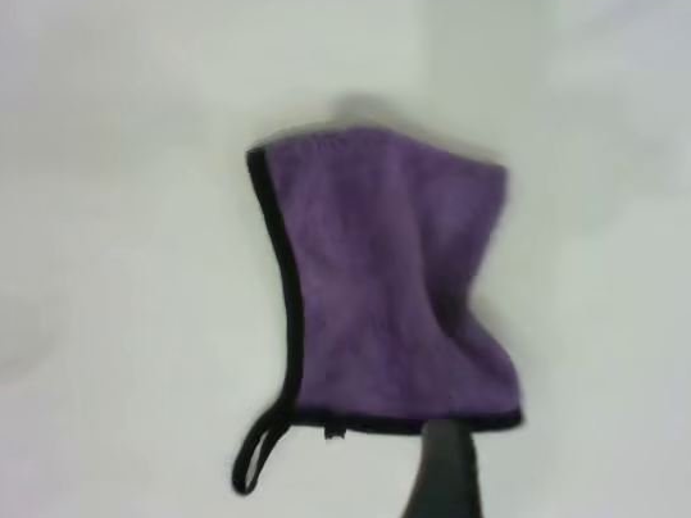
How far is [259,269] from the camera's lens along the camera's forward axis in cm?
33.2

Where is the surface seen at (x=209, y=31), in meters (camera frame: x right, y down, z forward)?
(-0.051, -0.086, 0.298)

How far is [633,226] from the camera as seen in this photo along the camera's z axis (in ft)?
1.095

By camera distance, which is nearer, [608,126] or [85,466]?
[608,126]

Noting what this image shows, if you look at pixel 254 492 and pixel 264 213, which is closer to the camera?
pixel 264 213

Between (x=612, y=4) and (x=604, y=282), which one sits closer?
(x=612, y=4)

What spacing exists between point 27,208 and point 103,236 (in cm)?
3.1

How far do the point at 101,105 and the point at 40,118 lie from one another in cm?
2.4

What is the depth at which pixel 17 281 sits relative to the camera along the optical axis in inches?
12.95

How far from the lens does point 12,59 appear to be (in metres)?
0.298

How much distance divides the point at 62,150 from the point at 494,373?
203 mm

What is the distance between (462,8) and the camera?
299mm

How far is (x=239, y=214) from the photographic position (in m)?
0.324

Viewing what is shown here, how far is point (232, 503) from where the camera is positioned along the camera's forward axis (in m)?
0.368

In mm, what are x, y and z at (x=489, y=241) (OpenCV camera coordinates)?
(61, -7, 330)

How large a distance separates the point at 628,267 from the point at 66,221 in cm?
23.9

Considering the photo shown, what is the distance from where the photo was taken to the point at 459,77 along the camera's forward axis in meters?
0.309

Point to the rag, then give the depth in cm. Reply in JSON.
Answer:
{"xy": [378, 295], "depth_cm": 32.8}
